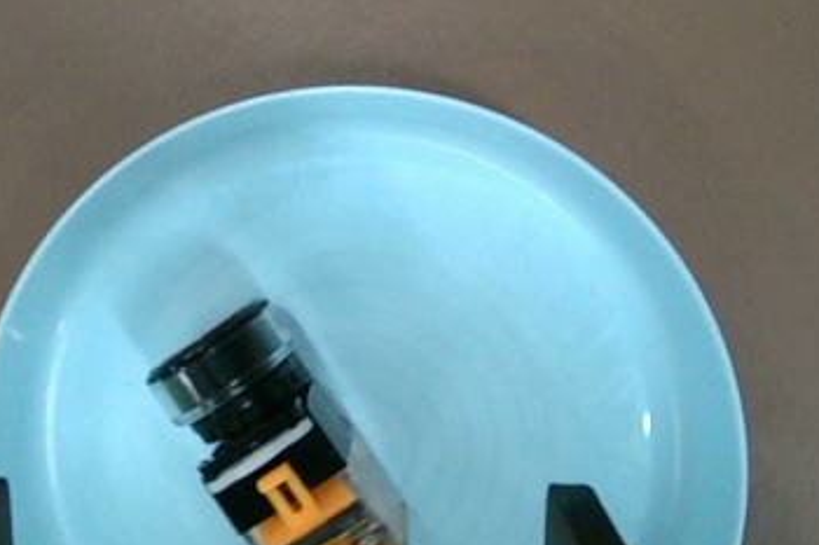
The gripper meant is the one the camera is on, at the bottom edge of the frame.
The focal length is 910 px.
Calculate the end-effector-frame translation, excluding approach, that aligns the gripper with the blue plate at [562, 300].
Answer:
It needs 2.6 in to the right and 1.2 in up.
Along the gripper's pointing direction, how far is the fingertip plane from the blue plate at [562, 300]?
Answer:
2.5 in.
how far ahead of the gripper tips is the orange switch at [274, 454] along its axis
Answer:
Close to 1.5 in.
